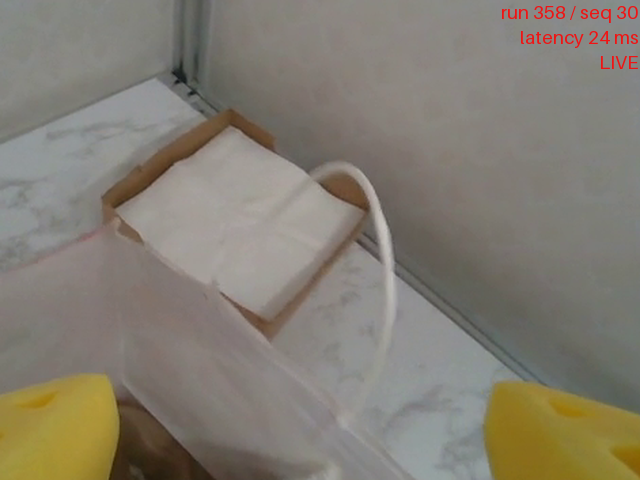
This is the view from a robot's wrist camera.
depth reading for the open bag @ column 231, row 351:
252 millimeters.
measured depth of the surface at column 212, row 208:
559 millimeters.
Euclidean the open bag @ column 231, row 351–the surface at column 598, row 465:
204 millimeters.
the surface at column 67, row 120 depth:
623 millimeters.
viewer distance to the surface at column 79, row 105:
641 millimeters.
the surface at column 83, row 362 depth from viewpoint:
314 millimeters.
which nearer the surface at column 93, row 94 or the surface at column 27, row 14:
The surface at column 27, row 14.
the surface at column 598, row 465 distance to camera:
65 millimeters.
